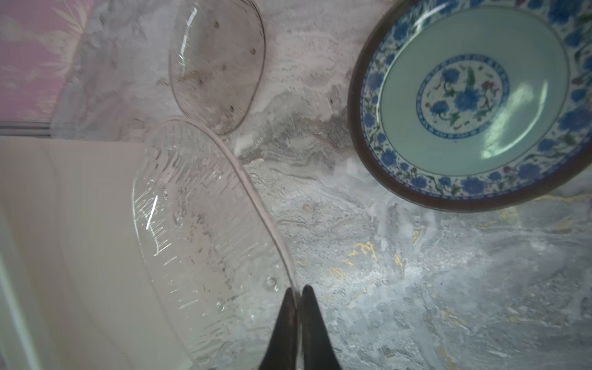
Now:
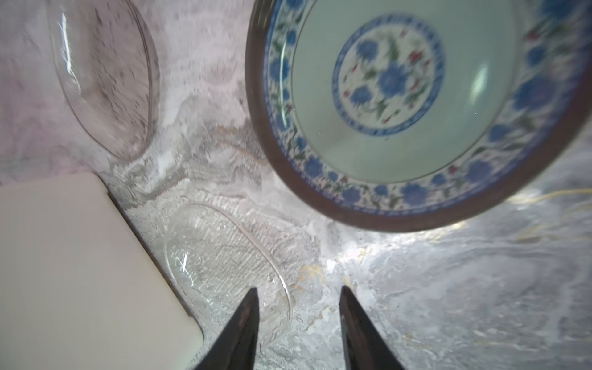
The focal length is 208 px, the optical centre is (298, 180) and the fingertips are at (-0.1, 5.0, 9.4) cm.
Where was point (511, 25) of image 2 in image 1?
[562, 72]
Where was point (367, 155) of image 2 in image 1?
[437, 152]
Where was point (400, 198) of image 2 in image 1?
[461, 188]
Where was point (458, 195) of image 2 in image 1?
[511, 188]
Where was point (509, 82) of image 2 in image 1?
[558, 110]
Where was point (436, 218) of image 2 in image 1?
[491, 203]
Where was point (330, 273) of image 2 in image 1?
[382, 251]
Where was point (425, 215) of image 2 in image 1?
[483, 201]
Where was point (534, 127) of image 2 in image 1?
[575, 142]
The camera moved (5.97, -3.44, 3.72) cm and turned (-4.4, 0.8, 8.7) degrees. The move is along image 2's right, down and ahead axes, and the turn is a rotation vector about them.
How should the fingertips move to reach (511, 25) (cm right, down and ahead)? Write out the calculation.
Match in image 1: (562, 72)
Lens distortion: small
Without the rotation = (562, 72) rotated by (4.4, -0.8, -8.7) degrees = (547, 12)
Disparity in x = 547 - 511 = 36 px
Pixels from centre = 547 - 298 = 249 px
Depth = (focal length * move right - pixels from centre * move ahead) / disparity = (208 * 5.97 - 249 * 3.72) / 36 = (1241.76 - 926.28) / 36 = 315.48 / 36 = 8.8 cm
Right of the camera: about 9.1 cm
Down from the camera: about -6.2 cm
From the fingertips = (right, down, depth) - fingertips = (9.1, -6.2, 8.8) - (-0.1, 5.0, 9.4) = (9.2, -11.2, -0.6) cm
Between the fingers? no
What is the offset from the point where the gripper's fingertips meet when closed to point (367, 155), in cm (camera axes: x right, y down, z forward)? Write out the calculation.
Match in image 1: (437, 152)
Lens distortion: small
Without the rotation = (437, 152) rotated by (4.4, -0.8, -8.7) degrees = (428, 115)
Disparity in x = 428 - 367 = 61 px
Pixels from centre = 428 - 298 = 130 px
Depth = (focal length * move right - pixels from centre * move ahead) / disparity = (208 * 5.97 - 130 * 3.72) / 61 = (1241.76 - 483.6) / 61 = 758.16 / 61 = 12.4 cm
Right of the camera = (x - centre x) * depth / focal length = (367 - 298) * 12.4 / 208 = 4.1 cm
Down from the camera = (y - centre y) * depth / focal length = (155 - 180) * 12.4 / 208 = -1.5 cm
From the fingertips = (right, down, depth) - fingertips = (4.1, -1.5, 12.4) - (-0.1, 5.0, 9.4) = (4.2, -6.5, 3.0) cm
Between the fingers? no
